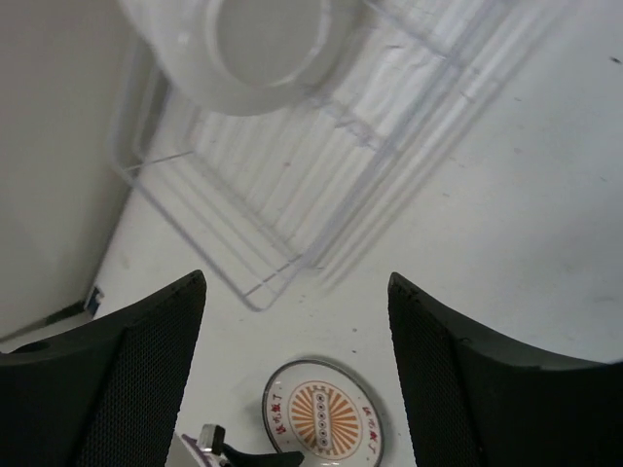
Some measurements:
Looking through the camera, pixel (477, 170) is about 387 millimetres away.
The estimated depth of pixel (493, 384) from the camera is 63 millimetres.
In the real scene, pixel (121, 368) and pixel (477, 170) are separated by 383 millimetres, point to point.
The picture puts pixel (244, 404) at a depth of 707 millimetres.
From where the picture was taken, pixel (118, 187) is about 689 millimetres away.
Pixel (553, 142) and pixel (121, 368) differ in depth, and the closer of them is pixel (121, 368).
The vector from pixel (553, 142) to pixel (493, 384) has a length of 359 millimetres.
From the lens, pixel (493, 128) is about 369 millimetres away.
